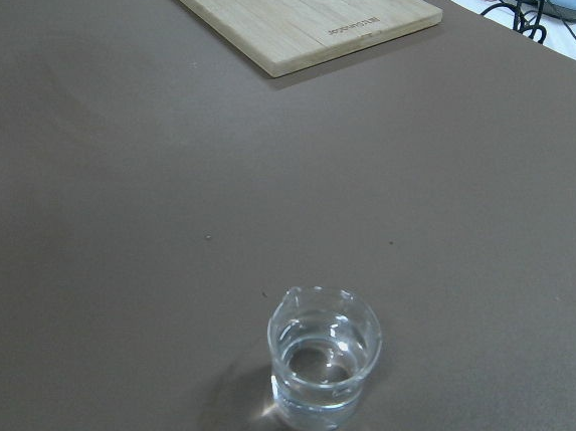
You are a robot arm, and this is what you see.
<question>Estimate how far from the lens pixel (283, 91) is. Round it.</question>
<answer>45 centimetres</answer>
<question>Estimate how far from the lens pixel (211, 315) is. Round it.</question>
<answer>28 centimetres</answer>
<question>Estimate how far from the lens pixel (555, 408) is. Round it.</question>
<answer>25 centimetres</answer>
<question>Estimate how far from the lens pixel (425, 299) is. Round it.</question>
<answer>29 centimetres</answer>
